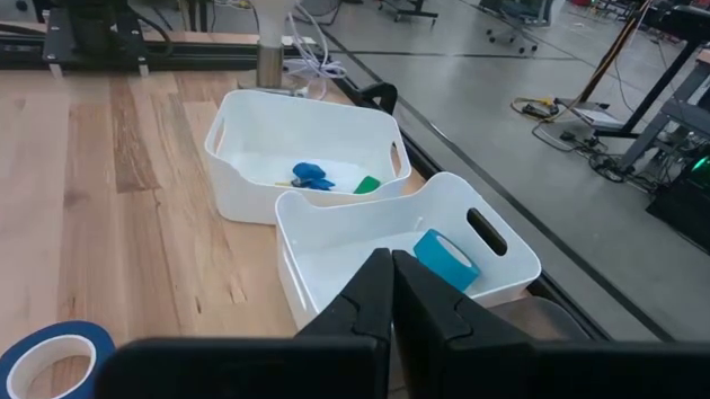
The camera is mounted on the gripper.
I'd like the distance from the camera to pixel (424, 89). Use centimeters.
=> I'd say 325.0 centimeters.
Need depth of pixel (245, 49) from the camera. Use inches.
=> I'd estimate 27.0 inches.
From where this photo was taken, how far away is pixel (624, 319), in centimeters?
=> It's roughly 162.5 centimeters from the lens.
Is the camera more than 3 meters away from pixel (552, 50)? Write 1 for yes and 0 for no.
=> 1
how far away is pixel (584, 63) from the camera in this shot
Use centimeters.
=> It's 496.5 centimeters away.
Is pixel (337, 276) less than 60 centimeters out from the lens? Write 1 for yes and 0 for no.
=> 1
